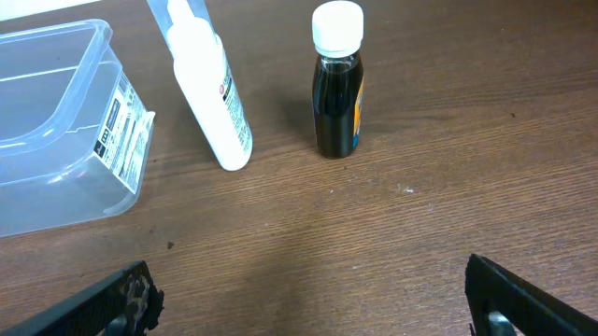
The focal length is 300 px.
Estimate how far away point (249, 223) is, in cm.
22.6
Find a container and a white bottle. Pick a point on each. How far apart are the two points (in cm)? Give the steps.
Container: pixel (78, 121), depth ~ 19.5 cm
White bottle: pixel (202, 70), depth ~ 18.4 cm
Offset across the image ~ 9.0 cm
Depth offset = 19.5 - 18.4 = 1.1 cm
Total distance = sqrt(offset across the image**2 + depth offset**2) = sqrt(9.0**2 + 1.1**2) = 9.1 cm
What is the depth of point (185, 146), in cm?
28.1
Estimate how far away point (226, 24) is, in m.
0.404
